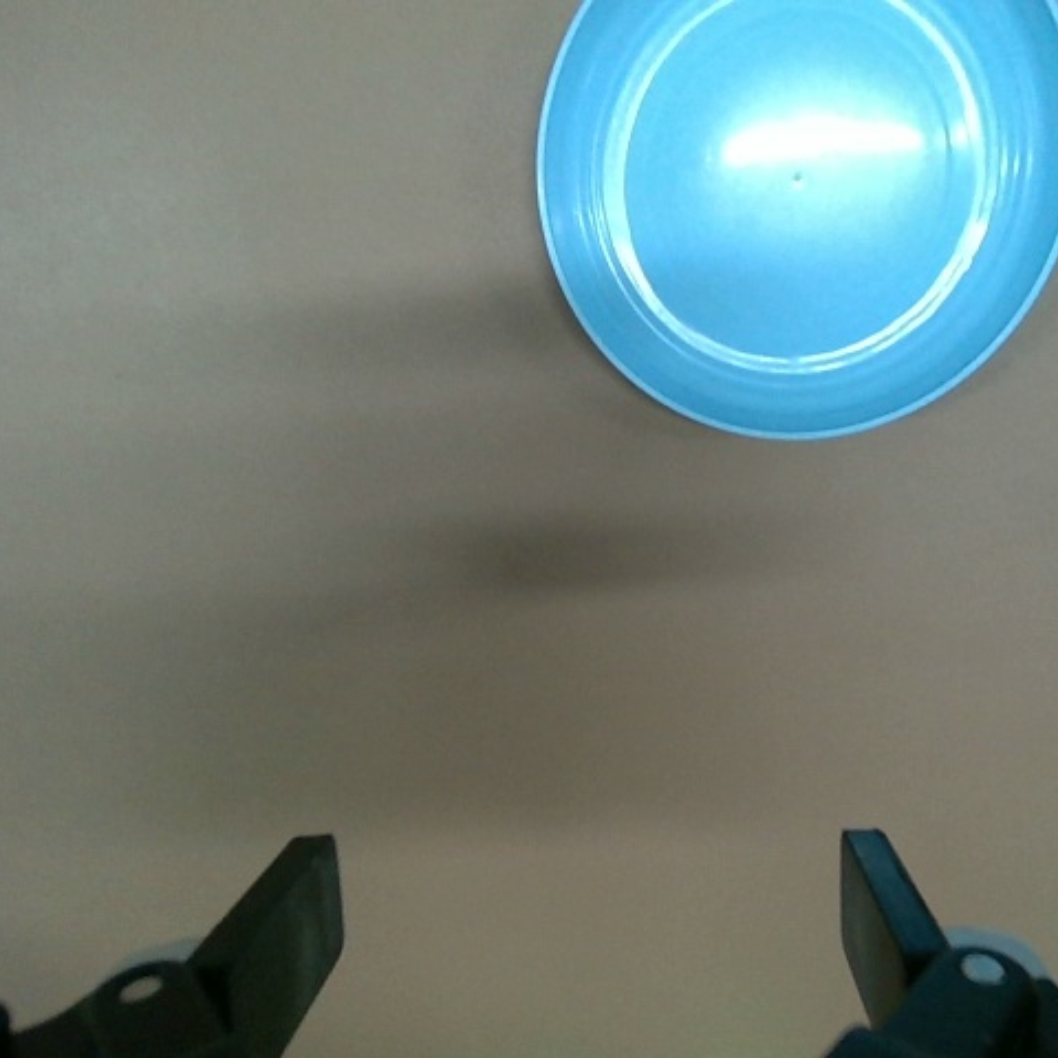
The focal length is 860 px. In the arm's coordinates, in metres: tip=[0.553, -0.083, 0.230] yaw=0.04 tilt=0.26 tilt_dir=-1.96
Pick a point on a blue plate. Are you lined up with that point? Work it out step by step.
Blue plate: at (812, 199)
Going straight down, the gripper lands at: (674, 489)
Gap right in the picture ~ 0.054 m
Gap up in the picture ~ 0.120 m
Picture right, in the arm's axes = (cos(yaw), sin(yaw)) = (cos(0.04), sin(0.04)) = (0.999, 0.040)
Picture up, in the arm's axes = (-sin(yaw), cos(yaw)) = (-0.040, 0.999)
Move = gap right * picture right + gap up * picture up = 0.054 * (0.999, 0.040) + 0.120 * (-0.040, 0.999) = (0.049, 0.122) m
New position = tip + move = (0.553, -0.083) + (0.049, 0.122) = (0.602, 0.039) m
Length of the move = sqrt(0.049**2 + 0.122**2) = 0.131 m
Lined up (within 0.02 m)? 0.131 >= 0.02, so no
